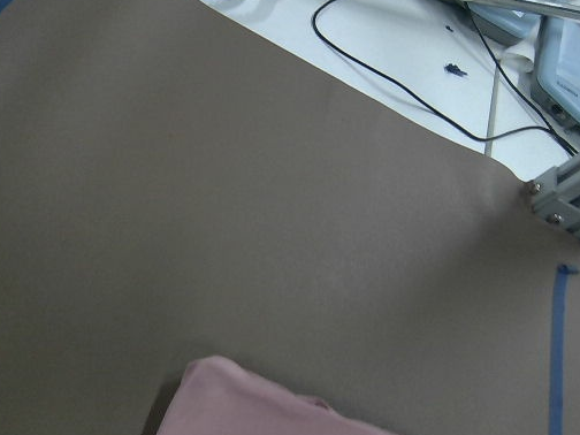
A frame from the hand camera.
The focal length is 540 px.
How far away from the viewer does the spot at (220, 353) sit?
257 millimeters.

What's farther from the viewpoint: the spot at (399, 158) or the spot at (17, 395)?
The spot at (399, 158) is the more distant one.

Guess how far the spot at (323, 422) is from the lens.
The spot at (323, 422) sits about 261 millimeters away.

